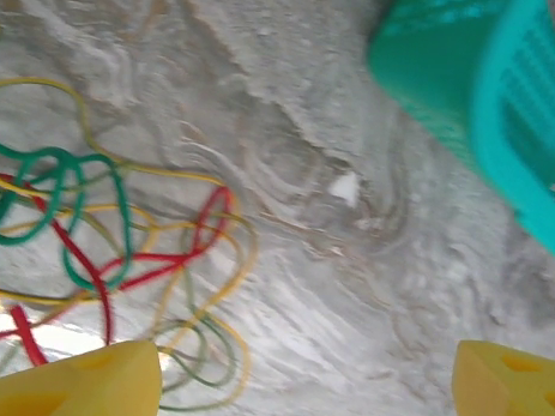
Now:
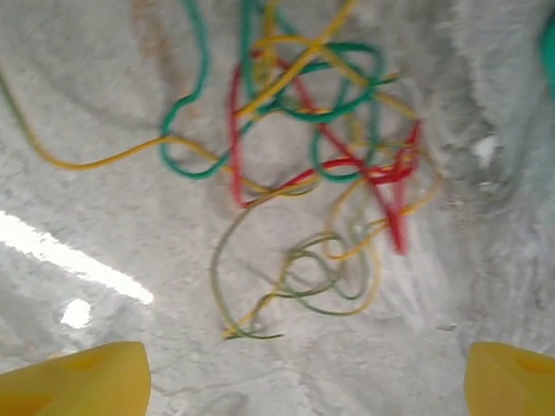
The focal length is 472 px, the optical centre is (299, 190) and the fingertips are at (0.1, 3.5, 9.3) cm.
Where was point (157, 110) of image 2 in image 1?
out of view
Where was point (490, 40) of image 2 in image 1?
[301, 78]
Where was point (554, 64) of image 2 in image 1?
[386, 85]
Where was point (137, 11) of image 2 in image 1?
out of view
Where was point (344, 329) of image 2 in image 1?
[238, 410]
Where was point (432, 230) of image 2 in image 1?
[311, 285]
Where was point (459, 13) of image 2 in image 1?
[246, 62]
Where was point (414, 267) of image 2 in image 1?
[304, 327]
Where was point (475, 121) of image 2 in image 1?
[319, 163]
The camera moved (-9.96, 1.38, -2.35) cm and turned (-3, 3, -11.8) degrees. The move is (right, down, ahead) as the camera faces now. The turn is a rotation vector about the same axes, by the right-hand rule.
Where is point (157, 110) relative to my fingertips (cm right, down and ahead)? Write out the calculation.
Match in image 1: out of view, so can't triangulate
Estimated depth ≈ 17.5 cm
Right of the camera = (x − centre x) × depth ÷ focal length = (157 − 299) × 17.5 ÷ 472 = -5.3 cm
Down from the camera = (y − centre y) × depth ÷ focal length = (110 − 190) × 17.5 ÷ 472 = -3.0 cm
Offset = (right, down, depth) − fingertips = (-5.3, -3.0, 17.5) − (0.1, 3.5, 9.3) = (-5.4, -6.5, 8.2) cm
Would closing now pinch that exact spot? no
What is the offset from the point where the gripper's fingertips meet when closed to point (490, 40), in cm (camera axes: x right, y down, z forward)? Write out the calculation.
Match in image 1: (301, 78)
Lens distortion: small
Corrected for the turn = (301, 78) rotated by (3, -3, 11.8) degrees = (302, 52)
Shift in x = 302 − 490 = -188 px
Pixels from centre = 302 − 299 = 3 px
Depth = (focal length × move right − pixels from centre × move ahead) ÷ shift = (472 × (-9.96) − 3 × (-2.35)) ÷ (-188) = (-4701.12 − (-7.05)) ÷ (-188) = -4694.07 ÷ (-188) = 25.0 cm
Right of the camera ≈ 10.2 cm
Down from the camera ≈ -8.0 cm
Offset = (right, down, depth) − fingertips = (10.2, -8.0, 25.0) − (0.1, 3.5, 9.3) = (10.1, -11.5, 15.7) cm
Would closing now pinch that exact spot? no
